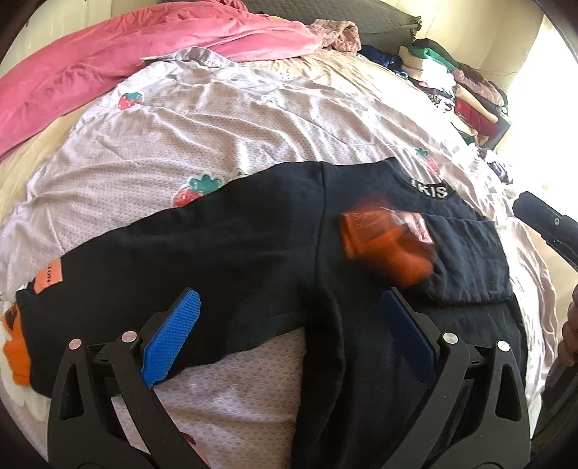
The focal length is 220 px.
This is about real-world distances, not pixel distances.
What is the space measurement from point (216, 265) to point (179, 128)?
201 mm

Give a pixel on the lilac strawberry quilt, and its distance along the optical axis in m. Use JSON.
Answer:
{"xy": [216, 119], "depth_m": 0.260}

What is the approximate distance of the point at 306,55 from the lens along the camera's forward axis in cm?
74.3

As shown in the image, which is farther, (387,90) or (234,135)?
(387,90)

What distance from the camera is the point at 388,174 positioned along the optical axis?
0.261 meters

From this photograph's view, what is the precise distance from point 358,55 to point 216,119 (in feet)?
5.091

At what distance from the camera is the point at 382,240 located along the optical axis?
187mm

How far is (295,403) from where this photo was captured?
11.5cm

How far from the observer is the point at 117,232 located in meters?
0.148

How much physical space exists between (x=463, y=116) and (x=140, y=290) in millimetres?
1944

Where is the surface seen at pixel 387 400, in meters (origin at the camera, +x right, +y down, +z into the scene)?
(0.075, 0.129, 0.118)

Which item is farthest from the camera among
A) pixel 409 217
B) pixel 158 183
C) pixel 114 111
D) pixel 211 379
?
pixel 114 111

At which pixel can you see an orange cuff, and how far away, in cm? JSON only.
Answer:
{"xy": [389, 245], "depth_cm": 18.4}

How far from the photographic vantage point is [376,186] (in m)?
0.245

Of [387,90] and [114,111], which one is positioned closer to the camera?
[114,111]

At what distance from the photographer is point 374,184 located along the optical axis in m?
0.245

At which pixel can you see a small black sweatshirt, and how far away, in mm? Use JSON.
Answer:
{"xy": [253, 252], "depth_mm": 158}

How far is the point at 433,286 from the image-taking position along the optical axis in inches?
6.89

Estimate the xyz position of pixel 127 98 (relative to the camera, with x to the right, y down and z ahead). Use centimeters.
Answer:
(-31.0, -25.3, 28.5)

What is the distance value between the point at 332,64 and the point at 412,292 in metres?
0.958
